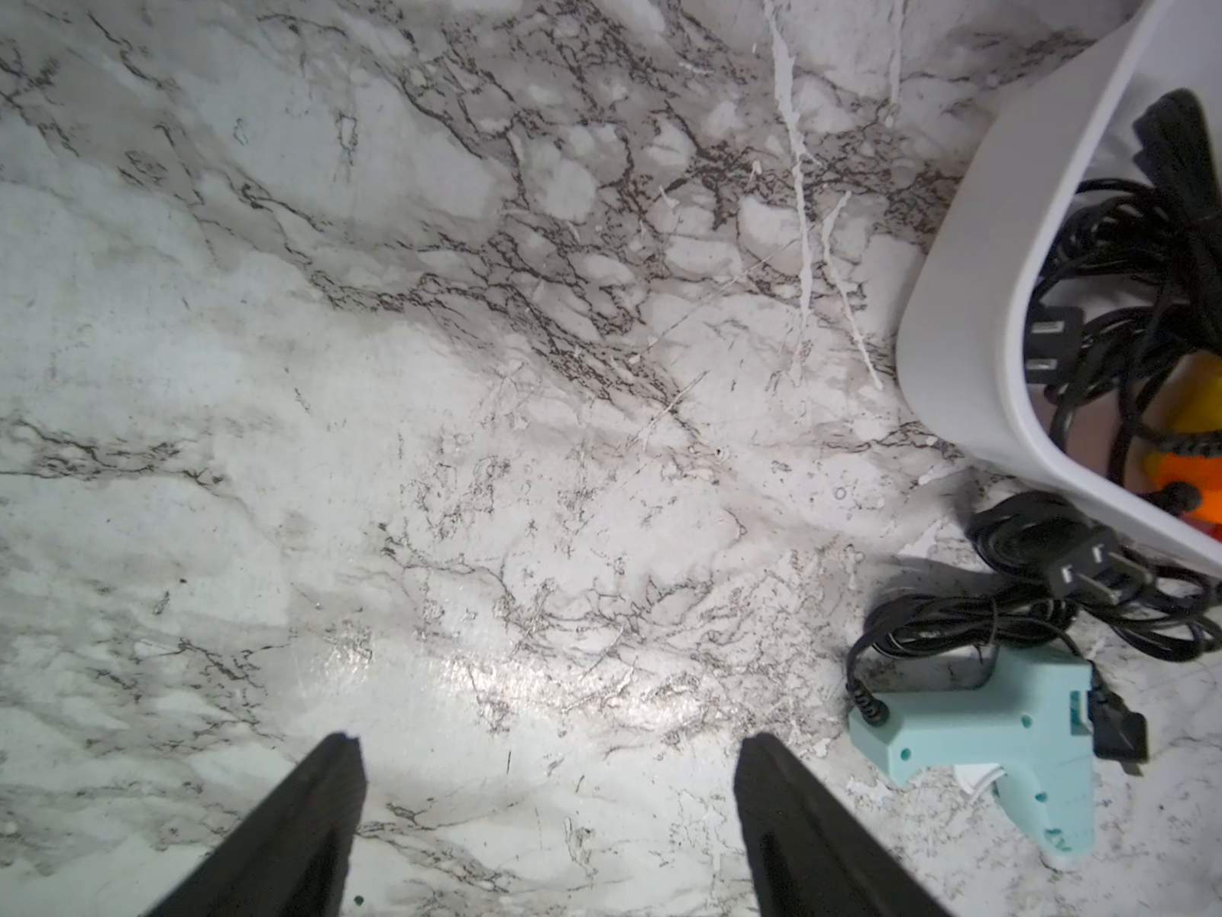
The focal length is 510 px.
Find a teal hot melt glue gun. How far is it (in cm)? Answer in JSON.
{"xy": [1016, 724], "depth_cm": 22.2}
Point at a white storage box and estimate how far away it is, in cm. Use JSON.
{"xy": [964, 326], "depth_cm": 17.3}
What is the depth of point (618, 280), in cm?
20.6
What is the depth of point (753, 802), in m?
0.087
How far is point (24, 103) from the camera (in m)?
0.176
